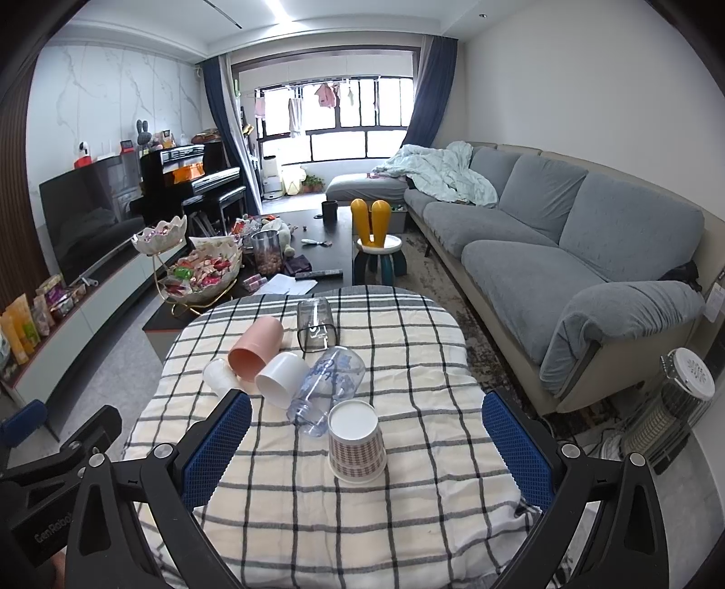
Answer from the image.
Relative to the camera, the spot at pixel <549, 113> sits at a depth of 1.31 m.
Relative to the camera, the spot at pixel <211, 117> sits at a depth of 2.53 m.
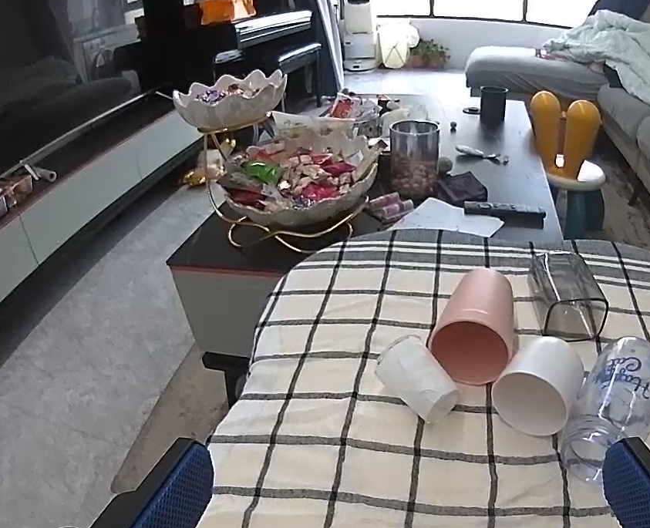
Relative to the camera, the spot at pixel <429, 401> sits at a depth of 0.36 m.
Relative to the camera, the spot at pixel <599, 98> sits at a depth of 2.04 m.
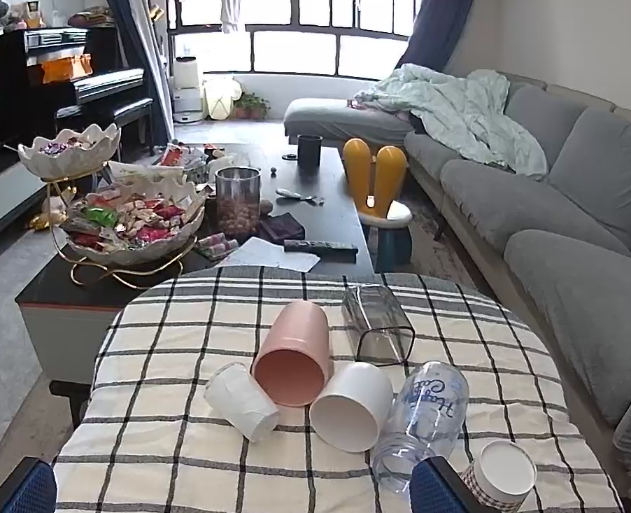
Relative to the camera, the spot at pixel <136, 143> sits at a depth of 3.10 m.
Relative to the camera, the spot at pixel <300, 34> sits at a depth of 4.32 m.
